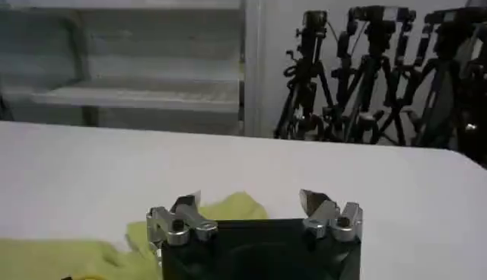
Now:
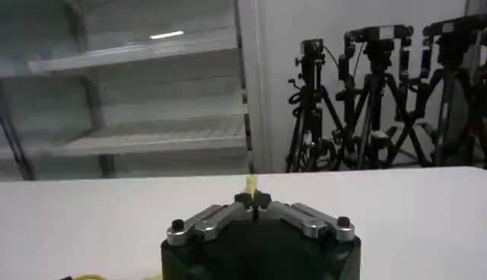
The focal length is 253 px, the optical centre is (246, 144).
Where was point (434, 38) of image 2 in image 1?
[434, 26]
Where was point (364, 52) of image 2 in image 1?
[365, 31]
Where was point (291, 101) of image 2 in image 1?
[285, 73]
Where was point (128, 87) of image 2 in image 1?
[118, 39]
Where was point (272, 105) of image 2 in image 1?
[265, 75]
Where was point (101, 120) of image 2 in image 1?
[87, 71]
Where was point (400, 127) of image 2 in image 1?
[387, 112]
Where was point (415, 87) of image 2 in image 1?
[408, 73]
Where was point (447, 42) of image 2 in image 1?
[446, 32]
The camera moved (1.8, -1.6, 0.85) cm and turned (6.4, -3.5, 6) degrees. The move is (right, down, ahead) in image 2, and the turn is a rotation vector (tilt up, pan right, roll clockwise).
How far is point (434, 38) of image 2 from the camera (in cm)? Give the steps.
Match in image 1: (434, 26)
Lens distortion: small
With the camera's turn undone = (434, 26) rotated by (-6.4, 3.5, -6) degrees = (437, 35)
Disparity in x = 437 - 434 = 3 px, too small to triangulate
Estimated depth ≈ 105.1 cm
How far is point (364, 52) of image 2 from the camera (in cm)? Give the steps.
Match in image 1: (365, 31)
Lens distortion: small
With the camera's turn undone = (365, 31) rotated by (-6.4, 3.5, -6) degrees = (368, 48)
Disparity in x = 368 - 364 = 4 px, too small to triangulate
Estimated depth ≈ 101.4 cm
